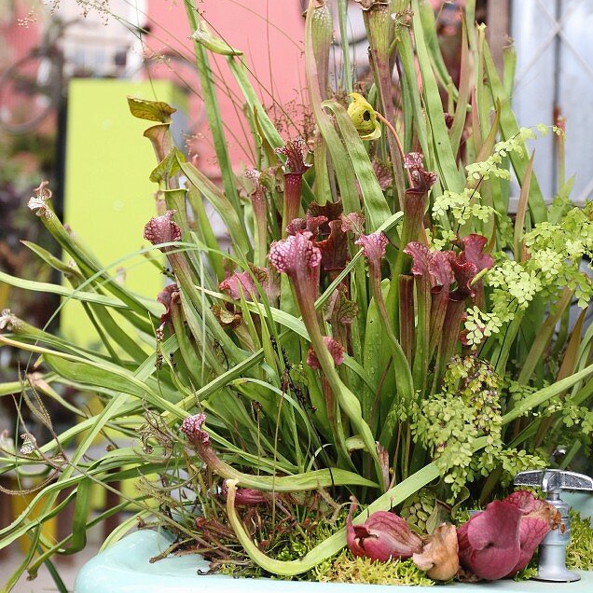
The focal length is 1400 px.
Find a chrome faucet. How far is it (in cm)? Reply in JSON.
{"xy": [563, 530], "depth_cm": 111.9}
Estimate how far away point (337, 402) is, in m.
1.128
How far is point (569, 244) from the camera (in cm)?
113.8
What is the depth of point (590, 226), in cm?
116.5
